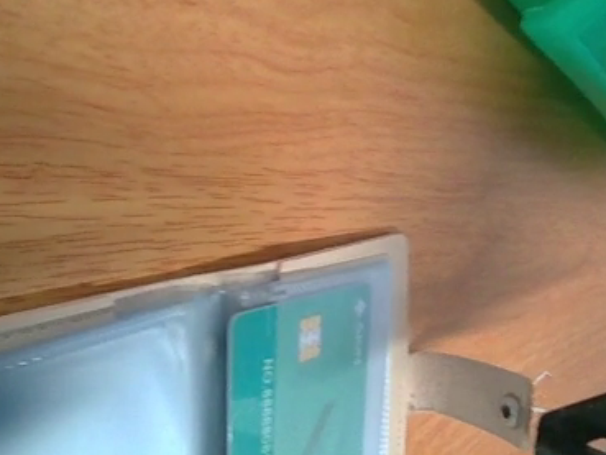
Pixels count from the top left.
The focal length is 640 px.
The range from the camera to the spot at pixel <422, 163> is 7.9 inches.
The range from the camera to the spot at pixel <431, 109> is 8.0 inches.
The range from the camera to the spot at pixel <137, 214> is 5.0 inches.
The range from the camera to the spot at pixel <508, 181> is 9.9 inches.
The range from the camera to the spot at pixel <120, 92> is 4.8 inches.
